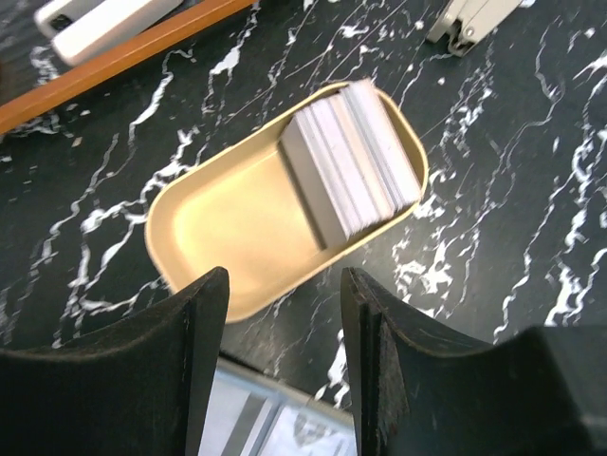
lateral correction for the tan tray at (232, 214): 4.4 cm left
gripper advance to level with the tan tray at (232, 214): 10.7 cm
